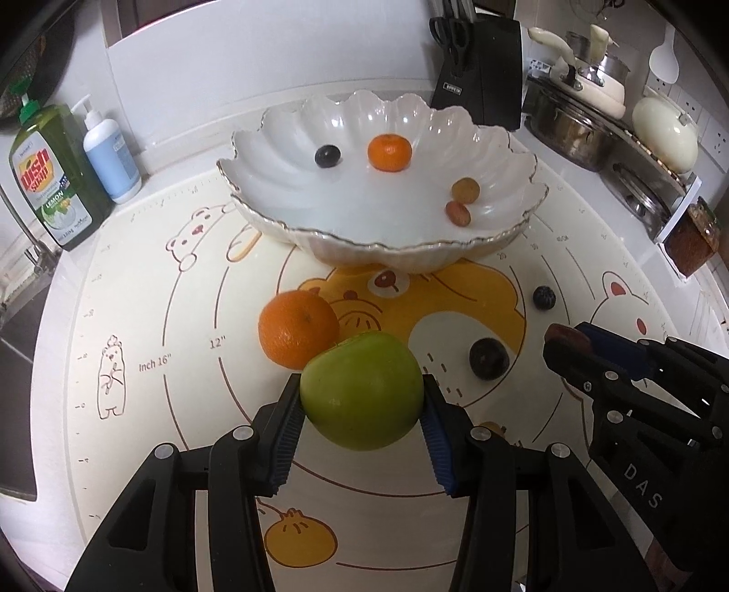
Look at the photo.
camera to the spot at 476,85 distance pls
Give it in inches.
11.8 inches.

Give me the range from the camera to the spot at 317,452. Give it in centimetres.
14.6 centimetres.

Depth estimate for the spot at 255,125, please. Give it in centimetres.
34.2 centimetres.

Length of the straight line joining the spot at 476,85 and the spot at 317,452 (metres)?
0.495 metres.

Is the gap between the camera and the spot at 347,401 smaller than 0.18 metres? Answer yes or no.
Yes.

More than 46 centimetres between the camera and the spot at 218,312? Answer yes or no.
No.

